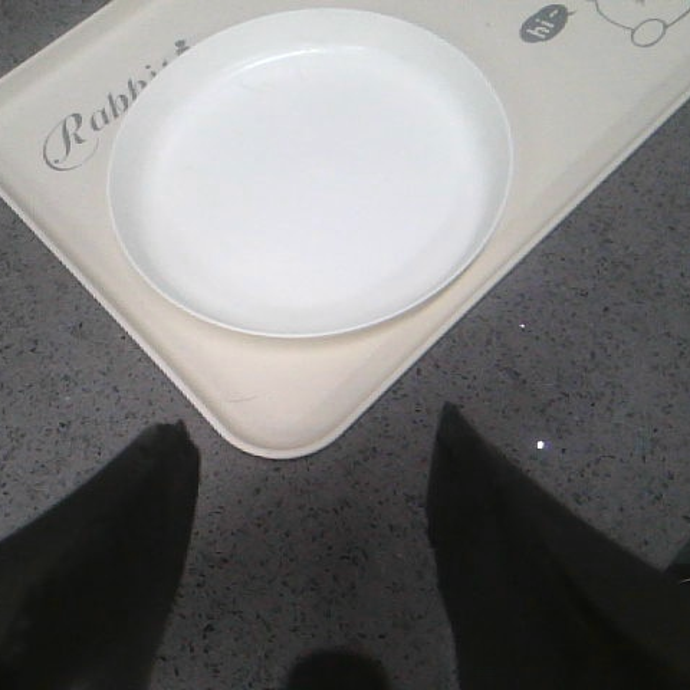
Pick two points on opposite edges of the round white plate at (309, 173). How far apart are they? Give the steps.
True size ≈ 18.4 cm
Edge pixels: (109, 172), (509, 172)
Size in the image = 509 - 109 = 400 px
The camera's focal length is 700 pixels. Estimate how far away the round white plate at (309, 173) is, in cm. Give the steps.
Depth = focal length × true size / size in the image = 700 × 18.4 / 400 = 32.2 cm
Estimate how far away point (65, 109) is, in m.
0.380
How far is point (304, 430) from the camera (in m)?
0.284
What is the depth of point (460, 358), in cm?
29.2
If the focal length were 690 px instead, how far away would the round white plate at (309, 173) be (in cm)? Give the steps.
Depth = focal length × true size / size in the image = 690 × 18.4 / 400 = 31.7 cm
